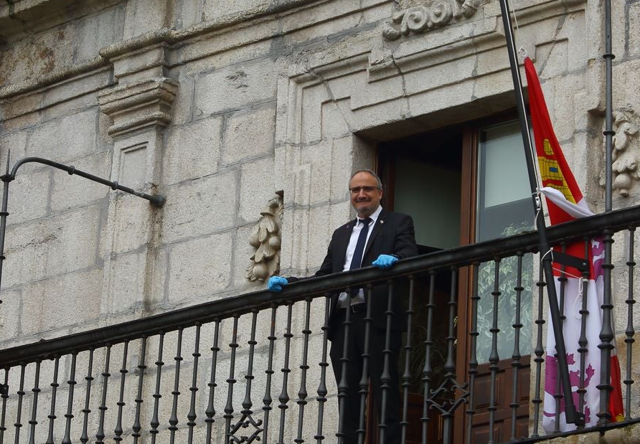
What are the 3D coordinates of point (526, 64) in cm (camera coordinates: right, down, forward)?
(92, -70, 939)

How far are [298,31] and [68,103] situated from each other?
167 centimetres

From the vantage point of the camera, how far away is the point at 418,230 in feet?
35.6

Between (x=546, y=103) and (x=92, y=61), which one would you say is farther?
(x=92, y=61)

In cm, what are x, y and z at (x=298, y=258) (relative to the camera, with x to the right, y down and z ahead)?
(-11, 19, 1078)

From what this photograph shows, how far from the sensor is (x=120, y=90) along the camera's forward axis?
11.7 m

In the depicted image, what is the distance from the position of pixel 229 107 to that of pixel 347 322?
2.47 metres

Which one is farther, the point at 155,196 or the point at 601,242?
the point at 155,196

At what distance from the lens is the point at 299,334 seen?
10.6 metres

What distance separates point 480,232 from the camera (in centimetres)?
1045

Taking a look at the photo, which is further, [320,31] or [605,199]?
[320,31]

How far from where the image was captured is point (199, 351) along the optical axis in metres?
10.6

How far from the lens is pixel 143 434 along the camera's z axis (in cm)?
1099

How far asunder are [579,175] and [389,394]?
1407mm

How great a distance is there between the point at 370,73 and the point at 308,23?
58 cm

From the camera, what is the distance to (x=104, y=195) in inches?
463

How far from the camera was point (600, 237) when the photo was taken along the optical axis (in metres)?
8.77

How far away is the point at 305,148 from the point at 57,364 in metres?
1.78

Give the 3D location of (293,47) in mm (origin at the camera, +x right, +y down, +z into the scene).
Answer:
(-144, -932, 11247)

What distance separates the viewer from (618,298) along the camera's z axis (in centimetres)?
948

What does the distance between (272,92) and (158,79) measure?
72 centimetres
